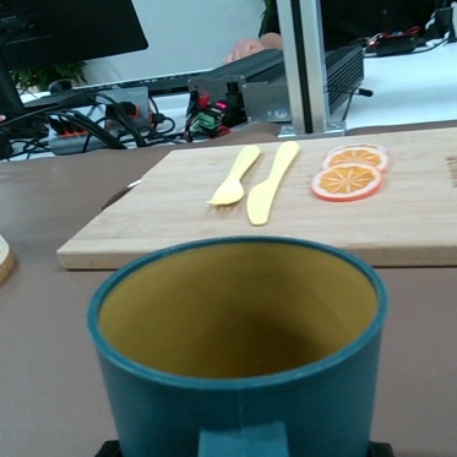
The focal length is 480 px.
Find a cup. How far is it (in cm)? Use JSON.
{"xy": [237, 344], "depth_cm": 15.7}
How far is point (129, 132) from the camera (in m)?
0.728
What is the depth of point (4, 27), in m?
0.832
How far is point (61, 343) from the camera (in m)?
0.295
